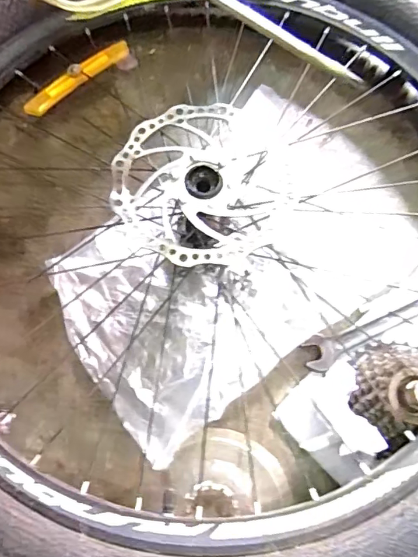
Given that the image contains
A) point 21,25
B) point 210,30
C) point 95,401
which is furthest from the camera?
point 210,30

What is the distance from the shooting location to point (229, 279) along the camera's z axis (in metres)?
0.462

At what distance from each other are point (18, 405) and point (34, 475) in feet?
0.296

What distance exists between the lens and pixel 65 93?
0.489 meters

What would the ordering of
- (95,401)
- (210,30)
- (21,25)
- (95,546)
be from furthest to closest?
(210,30) > (21,25) > (95,401) > (95,546)

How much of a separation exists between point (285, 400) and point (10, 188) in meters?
0.357

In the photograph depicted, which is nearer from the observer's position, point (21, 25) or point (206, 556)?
point (206, 556)

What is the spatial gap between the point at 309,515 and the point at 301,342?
5.84 inches

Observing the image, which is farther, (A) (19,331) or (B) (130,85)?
(B) (130,85)

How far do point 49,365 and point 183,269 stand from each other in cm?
15.8

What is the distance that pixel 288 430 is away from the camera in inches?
16.10

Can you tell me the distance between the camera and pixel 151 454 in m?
0.386

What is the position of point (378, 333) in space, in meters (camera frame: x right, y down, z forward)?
(0.155, 0.051, 0.432)

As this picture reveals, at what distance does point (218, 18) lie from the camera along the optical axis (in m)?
0.584

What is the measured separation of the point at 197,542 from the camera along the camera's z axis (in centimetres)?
32.2

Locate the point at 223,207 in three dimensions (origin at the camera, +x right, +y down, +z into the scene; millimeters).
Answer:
(12, -57, 386)

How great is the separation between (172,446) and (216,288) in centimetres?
15.5

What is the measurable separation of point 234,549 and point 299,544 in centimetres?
4.6

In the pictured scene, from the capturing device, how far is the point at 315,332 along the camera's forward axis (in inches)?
16.89

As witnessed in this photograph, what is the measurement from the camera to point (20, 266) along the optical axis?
463 millimetres

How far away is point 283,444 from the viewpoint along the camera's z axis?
0.407 meters

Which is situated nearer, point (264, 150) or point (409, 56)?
point (264, 150)

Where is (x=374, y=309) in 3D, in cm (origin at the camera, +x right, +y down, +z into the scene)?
(15.8, 3.0, 45.3)
